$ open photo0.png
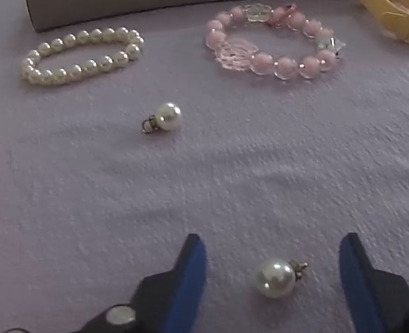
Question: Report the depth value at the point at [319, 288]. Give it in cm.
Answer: 11.9

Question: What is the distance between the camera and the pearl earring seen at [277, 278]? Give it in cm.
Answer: 11.6

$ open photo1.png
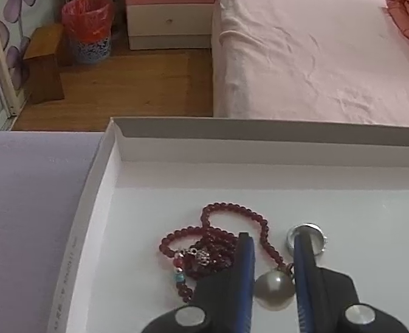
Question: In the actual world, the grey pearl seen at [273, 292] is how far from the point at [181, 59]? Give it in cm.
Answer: 172.6

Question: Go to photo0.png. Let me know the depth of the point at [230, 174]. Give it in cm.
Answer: 15.5

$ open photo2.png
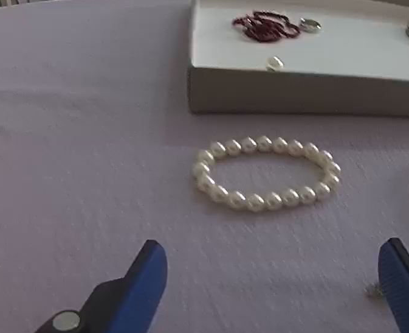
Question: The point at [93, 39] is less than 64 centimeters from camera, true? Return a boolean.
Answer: True

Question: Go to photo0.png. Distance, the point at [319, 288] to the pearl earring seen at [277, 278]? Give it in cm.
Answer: 1.7

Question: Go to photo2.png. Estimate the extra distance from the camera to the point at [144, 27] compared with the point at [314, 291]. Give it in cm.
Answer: 18.0

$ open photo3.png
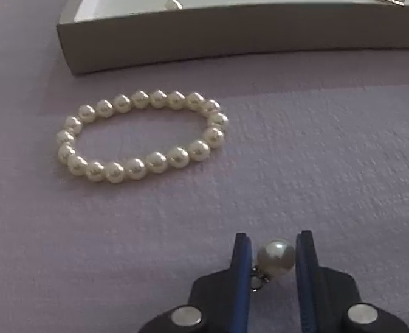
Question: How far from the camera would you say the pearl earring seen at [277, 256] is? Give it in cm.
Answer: 11.9

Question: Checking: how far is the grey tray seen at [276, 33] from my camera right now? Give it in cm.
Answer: 19.5

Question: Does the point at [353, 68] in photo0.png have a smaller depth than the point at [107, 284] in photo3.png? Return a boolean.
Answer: False

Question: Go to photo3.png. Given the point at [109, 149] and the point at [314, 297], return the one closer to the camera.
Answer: point at [314, 297]

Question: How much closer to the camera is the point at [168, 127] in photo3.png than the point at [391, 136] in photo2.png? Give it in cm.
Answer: 5.6

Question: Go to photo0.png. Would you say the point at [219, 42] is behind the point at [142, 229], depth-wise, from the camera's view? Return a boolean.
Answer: True

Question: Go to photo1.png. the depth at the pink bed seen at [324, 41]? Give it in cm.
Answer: 100.7

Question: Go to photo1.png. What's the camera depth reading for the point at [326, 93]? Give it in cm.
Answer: 82.1

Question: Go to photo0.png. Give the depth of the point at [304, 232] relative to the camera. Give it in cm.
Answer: 13.4

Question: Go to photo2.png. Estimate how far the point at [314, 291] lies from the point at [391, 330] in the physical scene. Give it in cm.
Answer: 4.1

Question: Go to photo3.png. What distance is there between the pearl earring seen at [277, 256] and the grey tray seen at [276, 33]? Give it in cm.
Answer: 12.9

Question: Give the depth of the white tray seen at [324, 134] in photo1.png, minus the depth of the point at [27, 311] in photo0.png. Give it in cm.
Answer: 10.3

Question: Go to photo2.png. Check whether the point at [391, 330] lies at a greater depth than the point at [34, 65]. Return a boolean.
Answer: False

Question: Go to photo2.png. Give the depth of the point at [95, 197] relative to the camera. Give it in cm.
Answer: 19.6

